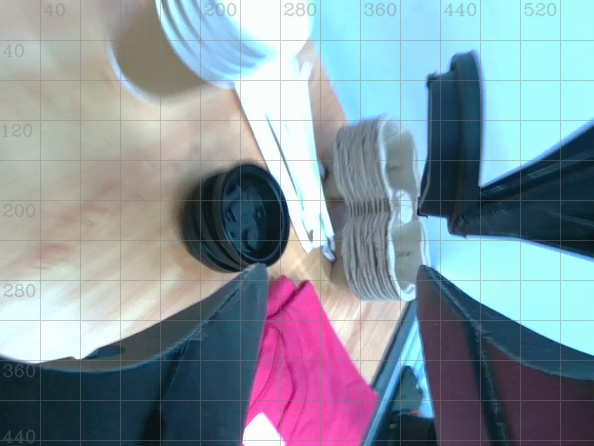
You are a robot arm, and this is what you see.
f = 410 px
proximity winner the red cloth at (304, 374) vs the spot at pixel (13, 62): the spot at pixel (13, 62)
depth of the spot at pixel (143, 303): 33.2 cm
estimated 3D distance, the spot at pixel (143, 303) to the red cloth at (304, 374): 17.8 cm
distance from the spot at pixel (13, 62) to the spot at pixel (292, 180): 26.2 cm
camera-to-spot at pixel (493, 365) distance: 6.9 cm
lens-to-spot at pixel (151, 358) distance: 7.2 cm
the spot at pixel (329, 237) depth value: 49.3 cm
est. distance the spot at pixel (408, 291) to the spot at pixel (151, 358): 42.0 cm
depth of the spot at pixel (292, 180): 47.1 cm
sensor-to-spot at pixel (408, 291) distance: 45.9 cm
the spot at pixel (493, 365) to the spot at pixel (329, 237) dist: 42.4 cm
